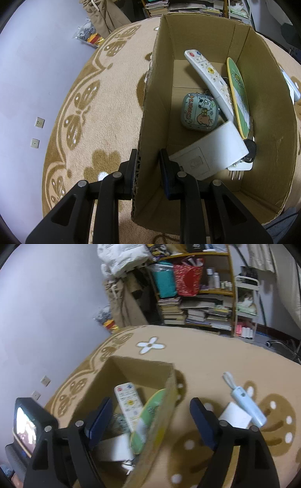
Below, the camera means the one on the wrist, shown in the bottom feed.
Question: Which is the more distant of the crowded bookshelf located at (200, 302) and the tan rug located at (200, 362)? Reply in plain English.
Answer: Probably the crowded bookshelf.

Question: What's the 3D distance point (146, 448) to point (189, 335)? Reply in plain English.
Answer: Around 381 mm, point to point.

Question: Checking: how far is the remote located at (129, 403) from my camera right now? Reply in plain English.
Answer: It's roughly 231 mm from the lens.

Question: What's the range from the camera to the disc located at (150, 416)? Reply in plain English.
Answer: Roughly 215 mm.

Question: What depth would a depth sensor at the camera report for point (194, 305)? Reply in plain English.
Answer: About 894 mm from the camera.

